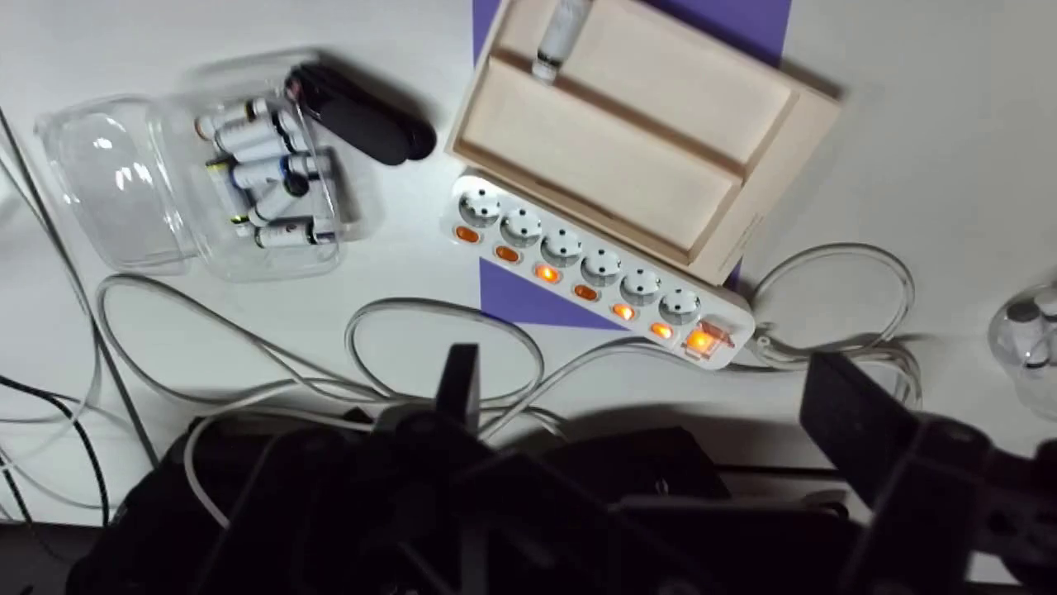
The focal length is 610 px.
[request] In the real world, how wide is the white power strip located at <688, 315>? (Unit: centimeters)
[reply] 7.1 cm
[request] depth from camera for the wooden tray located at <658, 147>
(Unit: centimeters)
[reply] 54.0 cm
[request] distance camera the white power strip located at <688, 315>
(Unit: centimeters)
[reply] 58.5 cm
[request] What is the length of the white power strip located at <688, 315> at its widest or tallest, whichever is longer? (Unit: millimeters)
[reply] 309 mm
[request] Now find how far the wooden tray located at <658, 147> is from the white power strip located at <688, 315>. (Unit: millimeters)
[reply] 162 mm
